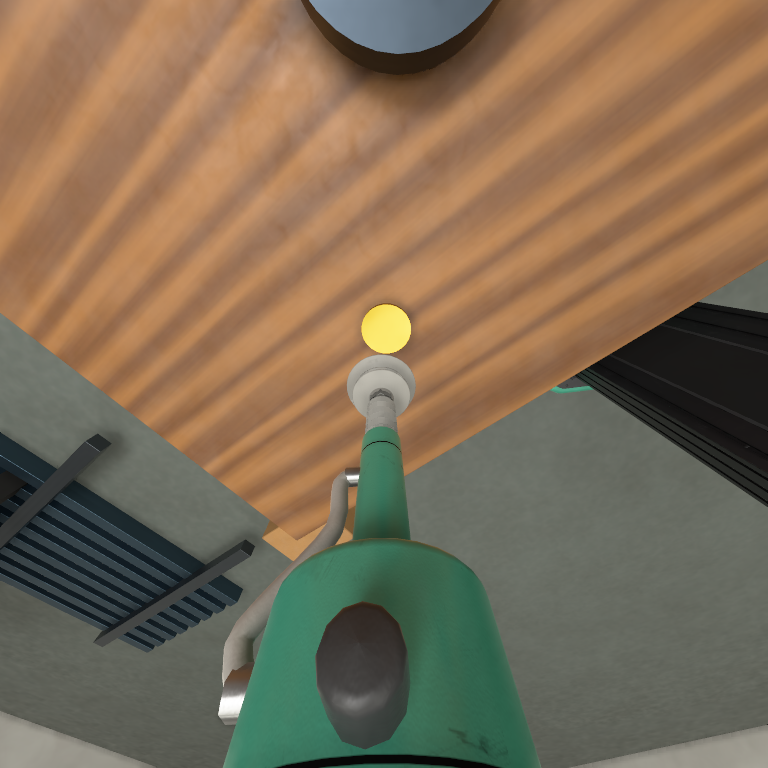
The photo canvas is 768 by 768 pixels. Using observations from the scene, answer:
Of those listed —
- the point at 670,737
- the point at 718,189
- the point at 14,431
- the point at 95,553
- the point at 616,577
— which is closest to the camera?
the point at 718,189

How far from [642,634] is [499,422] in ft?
6.752

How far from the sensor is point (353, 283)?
0.319 metres

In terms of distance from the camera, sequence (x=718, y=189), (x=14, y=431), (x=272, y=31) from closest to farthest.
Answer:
(x=272, y=31), (x=718, y=189), (x=14, y=431)

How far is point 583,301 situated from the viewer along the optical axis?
12.65 inches

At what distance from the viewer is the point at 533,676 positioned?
2227mm

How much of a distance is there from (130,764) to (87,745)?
0.502 metres

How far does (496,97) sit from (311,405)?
0.361 meters

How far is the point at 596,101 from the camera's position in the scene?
25.3 centimetres

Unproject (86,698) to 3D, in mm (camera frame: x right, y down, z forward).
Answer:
(-2585, 2733, 2535)

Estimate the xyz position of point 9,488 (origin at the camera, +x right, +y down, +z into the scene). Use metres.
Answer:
(-1.763, 0.492, 1.373)

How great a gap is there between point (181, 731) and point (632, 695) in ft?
13.196

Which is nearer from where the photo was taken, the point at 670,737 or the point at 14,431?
the point at 14,431

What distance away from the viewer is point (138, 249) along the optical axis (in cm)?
30.9

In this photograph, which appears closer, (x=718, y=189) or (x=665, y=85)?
(x=665, y=85)

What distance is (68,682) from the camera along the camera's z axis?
7.939ft

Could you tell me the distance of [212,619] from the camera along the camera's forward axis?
1999 mm

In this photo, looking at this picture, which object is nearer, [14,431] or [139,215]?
[139,215]

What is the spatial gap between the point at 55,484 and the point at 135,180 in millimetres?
1784

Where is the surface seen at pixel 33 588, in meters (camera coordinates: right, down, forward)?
(-2.128, 1.242, 1.771)

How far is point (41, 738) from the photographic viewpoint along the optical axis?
9.038ft

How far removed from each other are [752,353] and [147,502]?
7.534 feet

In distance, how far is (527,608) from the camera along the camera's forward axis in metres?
1.876
